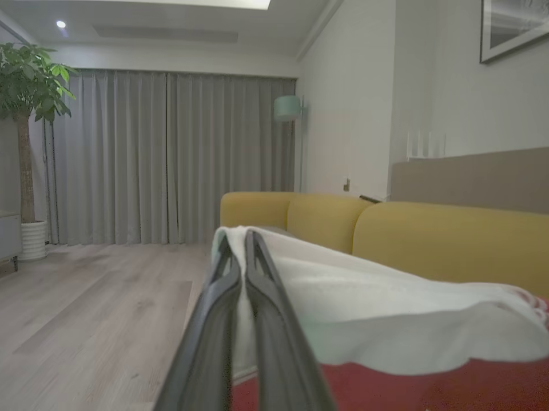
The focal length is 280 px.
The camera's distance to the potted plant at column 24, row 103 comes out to 2.2 m.
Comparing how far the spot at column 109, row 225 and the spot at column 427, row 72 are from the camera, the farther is the spot at column 109, row 225.
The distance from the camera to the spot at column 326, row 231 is 1.8 m.
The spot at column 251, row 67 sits 3.3 m from the camera.
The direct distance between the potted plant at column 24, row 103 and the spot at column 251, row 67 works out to 2.3 m.
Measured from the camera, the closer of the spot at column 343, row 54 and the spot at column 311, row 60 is the spot at column 343, row 54.
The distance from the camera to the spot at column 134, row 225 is 3.2 m.
